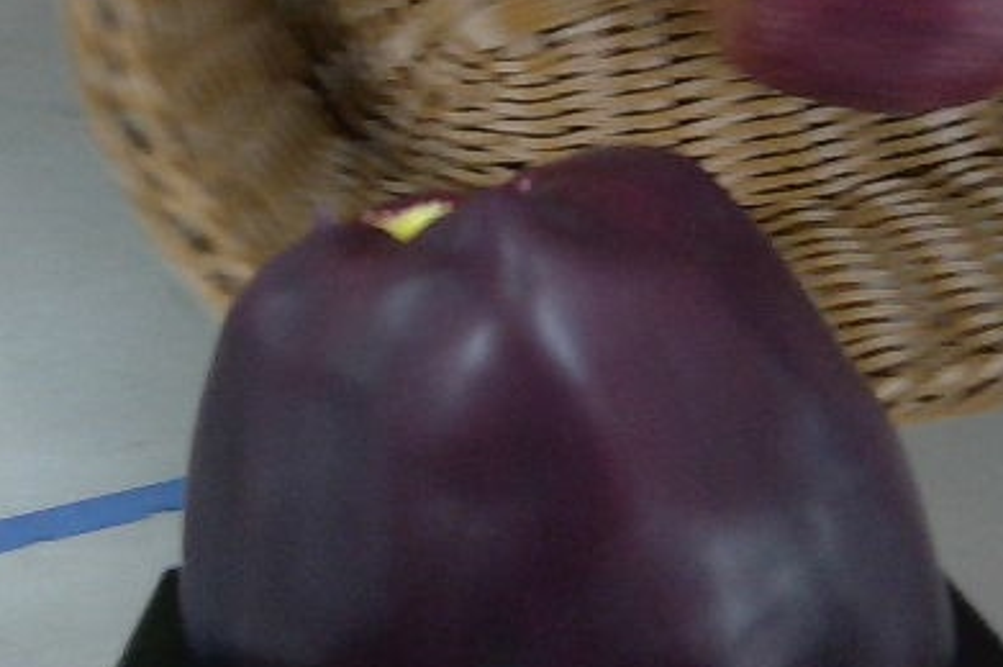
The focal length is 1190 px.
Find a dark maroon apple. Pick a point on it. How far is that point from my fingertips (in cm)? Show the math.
Where the fingertips would meet: at (544, 609), depth ~ 16.0 cm
Dark maroon apple: at (552, 481), depth ~ 11.5 cm
Forward = object depth - fingertip depth = 11.5 - 16.0 = -4.5 cm
Right of the fingertips ~ -0.2 cm
Down from the fingertips ~ -2.9 cm
Distance = sqrt(forward**2 + right**2 + down**2) = sqrt((-4.5)**2 + (-0.2)**2 + (-2.9)**2) = 5.4 cm
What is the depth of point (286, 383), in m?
0.126
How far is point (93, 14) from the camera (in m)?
0.248
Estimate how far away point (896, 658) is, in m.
0.113
